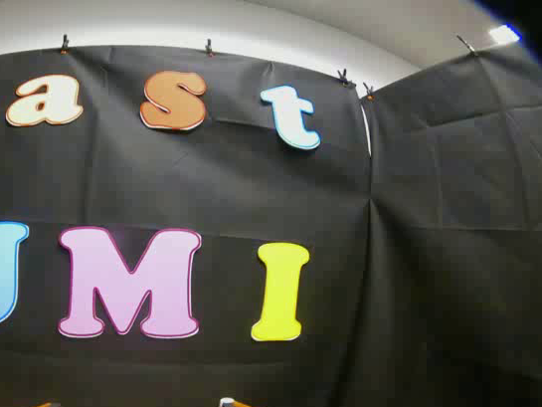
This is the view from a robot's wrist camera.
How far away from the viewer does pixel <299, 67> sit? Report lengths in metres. Its depth is about 1.242 m.
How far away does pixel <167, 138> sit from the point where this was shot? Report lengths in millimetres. It's 886 mm away.
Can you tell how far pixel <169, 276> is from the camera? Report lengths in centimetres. Roughly 76.0 cm from the viewpoint.
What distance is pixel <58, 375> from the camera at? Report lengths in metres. The depth is 0.557 m.
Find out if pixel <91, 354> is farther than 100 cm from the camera Nope.
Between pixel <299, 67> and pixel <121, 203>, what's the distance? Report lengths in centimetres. That's roughly 95.7 cm.
